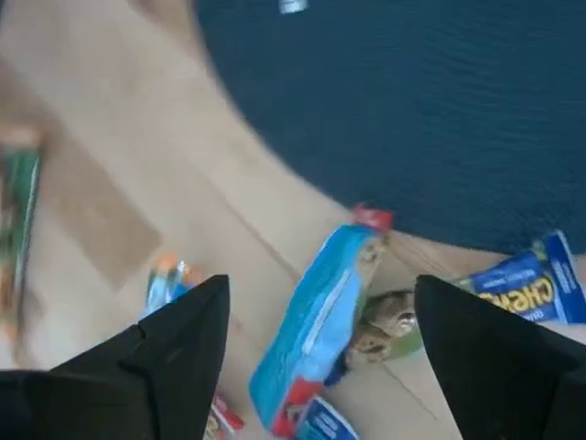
The blue bar wrapper at (529, 293) sits 18.0 centimeters from the camera.
Pixel (485, 109) sits 20.2 centimeters from the camera.
Pixel (260, 205) sits 22.6 centimeters from the camera.
Pixel (21, 317) sits 25.5 centimeters from the camera.
Pixel (206, 212) sits 23.2 centimeters from the camera.
Pixel (275, 361) sits 18.8 centimeters from the camera.
